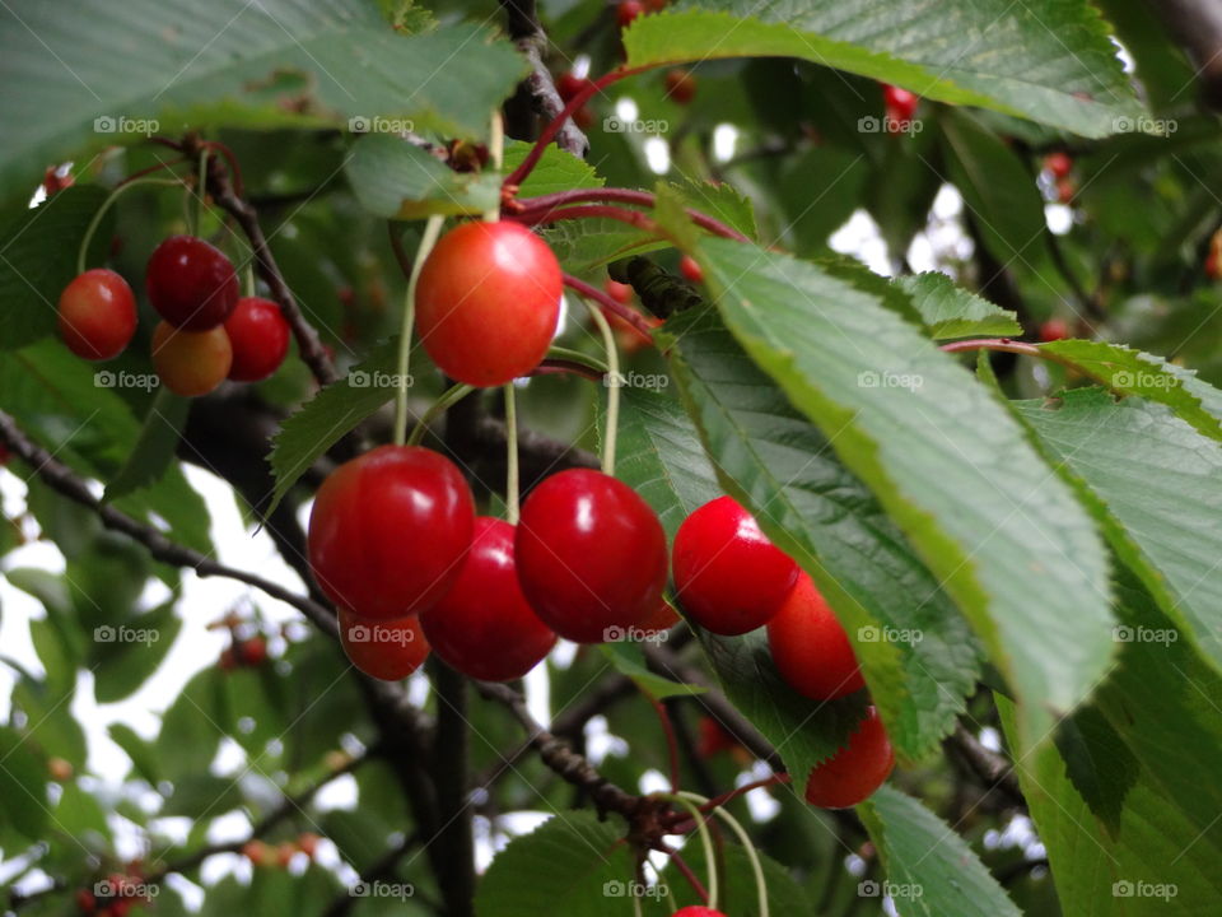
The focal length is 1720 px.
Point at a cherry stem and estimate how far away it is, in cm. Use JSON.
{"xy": [620, 199], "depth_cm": 22.5}
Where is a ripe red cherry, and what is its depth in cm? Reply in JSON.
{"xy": [589, 554], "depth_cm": 21.6}
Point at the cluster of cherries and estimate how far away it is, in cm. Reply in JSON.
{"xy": [186, 322], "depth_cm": 37.8}
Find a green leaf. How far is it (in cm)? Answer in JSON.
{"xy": [934, 468], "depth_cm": 17.9}
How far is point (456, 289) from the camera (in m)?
0.206
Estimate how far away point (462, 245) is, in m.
0.208
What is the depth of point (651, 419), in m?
0.266
